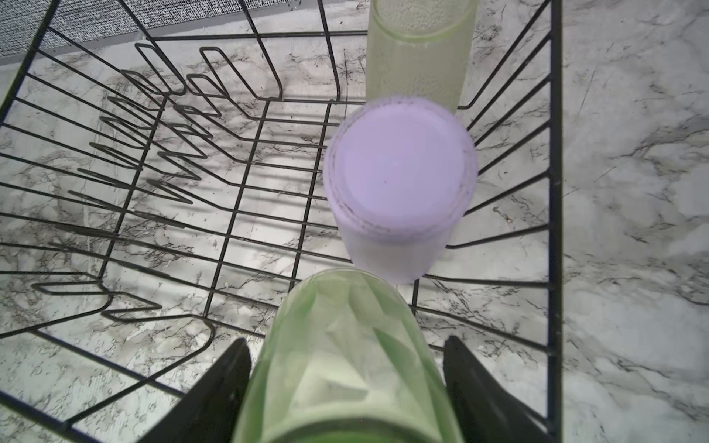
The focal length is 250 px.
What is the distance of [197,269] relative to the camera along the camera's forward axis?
0.277 metres

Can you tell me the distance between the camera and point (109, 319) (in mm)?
284

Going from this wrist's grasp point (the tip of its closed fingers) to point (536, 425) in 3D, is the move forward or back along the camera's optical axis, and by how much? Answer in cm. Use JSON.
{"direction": "back", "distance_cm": 3.7}

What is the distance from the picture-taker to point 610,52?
245 mm

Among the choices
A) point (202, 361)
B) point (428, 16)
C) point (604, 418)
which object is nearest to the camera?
point (428, 16)

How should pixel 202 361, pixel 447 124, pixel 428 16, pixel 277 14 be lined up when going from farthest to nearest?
pixel 277 14 → pixel 202 361 → pixel 428 16 → pixel 447 124

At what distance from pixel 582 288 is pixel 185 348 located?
372 mm

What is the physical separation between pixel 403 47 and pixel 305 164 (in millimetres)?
169

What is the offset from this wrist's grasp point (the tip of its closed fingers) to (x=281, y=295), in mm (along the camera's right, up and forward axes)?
(-62, -28, 157)

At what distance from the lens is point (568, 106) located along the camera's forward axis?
240 mm

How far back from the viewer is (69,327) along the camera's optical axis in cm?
29.3

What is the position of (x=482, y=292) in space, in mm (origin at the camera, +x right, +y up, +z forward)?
(121, -65, 217)

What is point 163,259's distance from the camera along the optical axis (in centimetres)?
29.0

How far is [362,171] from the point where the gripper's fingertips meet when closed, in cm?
6.7

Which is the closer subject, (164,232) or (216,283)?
(216,283)

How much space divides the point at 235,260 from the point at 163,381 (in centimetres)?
13.3

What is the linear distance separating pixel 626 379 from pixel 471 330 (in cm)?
10.7

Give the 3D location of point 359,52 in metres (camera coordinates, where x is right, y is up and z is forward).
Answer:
(0.019, 0.186, 0.307)

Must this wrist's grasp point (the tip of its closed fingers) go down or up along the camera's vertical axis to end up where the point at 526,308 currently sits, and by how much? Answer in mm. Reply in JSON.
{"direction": "down", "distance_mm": 25}

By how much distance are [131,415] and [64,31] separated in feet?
2.022

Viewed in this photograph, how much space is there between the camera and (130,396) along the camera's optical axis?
25.7 cm

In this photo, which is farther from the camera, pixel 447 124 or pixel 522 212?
pixel 522 212

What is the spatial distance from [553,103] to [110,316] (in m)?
0.440

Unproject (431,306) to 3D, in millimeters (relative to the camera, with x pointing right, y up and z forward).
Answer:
(79, -79, 222)

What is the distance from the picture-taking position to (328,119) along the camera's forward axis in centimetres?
29.3

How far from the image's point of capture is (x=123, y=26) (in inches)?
17.06

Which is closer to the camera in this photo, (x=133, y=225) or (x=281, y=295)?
(x=281, y=295)
